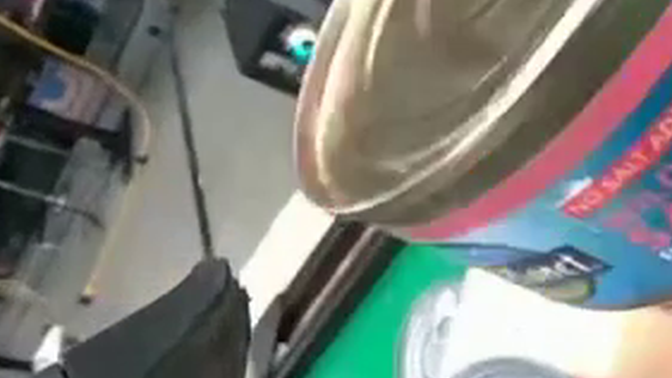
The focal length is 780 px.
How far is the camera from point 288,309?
26.95 inches

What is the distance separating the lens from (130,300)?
390.2 cm

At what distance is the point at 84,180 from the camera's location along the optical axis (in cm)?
521.3

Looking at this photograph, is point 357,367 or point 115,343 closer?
point 115,343

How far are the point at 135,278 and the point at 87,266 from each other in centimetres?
88.0

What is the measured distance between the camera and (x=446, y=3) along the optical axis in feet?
0.38

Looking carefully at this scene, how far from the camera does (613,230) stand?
0.333 ft

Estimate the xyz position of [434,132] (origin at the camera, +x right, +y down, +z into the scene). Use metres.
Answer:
(0.013, -0.008, 0.104)

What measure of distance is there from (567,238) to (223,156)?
345.4cm

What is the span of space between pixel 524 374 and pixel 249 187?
3.00m

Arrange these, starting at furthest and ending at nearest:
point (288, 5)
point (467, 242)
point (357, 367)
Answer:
1. point (288, 5)
2. point (357, 367)
3. point (467, 242)

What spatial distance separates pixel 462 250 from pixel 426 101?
2.2 cm

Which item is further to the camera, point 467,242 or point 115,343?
point 467,242

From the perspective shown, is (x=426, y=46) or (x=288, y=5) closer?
(x=426, y=46)

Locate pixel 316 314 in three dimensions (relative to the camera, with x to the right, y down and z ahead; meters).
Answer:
(-0.014, 0.103, 0.644)

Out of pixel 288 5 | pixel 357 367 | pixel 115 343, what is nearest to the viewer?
pixel 115 343

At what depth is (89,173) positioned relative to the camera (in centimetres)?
517.7

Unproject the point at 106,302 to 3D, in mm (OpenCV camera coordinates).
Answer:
(-1198, 596, 4206)

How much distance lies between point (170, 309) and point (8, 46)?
4334mm

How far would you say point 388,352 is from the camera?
56.8cm

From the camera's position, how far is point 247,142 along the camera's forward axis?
3.32m

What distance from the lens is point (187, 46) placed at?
14.676 ft

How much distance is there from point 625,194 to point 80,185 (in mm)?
5419
